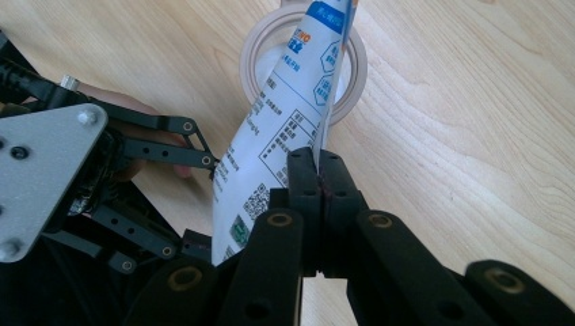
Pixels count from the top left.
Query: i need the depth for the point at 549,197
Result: Roughly 27.3 centimetres from the viewpoint.
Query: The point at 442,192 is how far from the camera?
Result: I'd estimate 27.4 centimetres.
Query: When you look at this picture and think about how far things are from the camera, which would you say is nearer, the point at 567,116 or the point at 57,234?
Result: The point at 57,234 is closest.
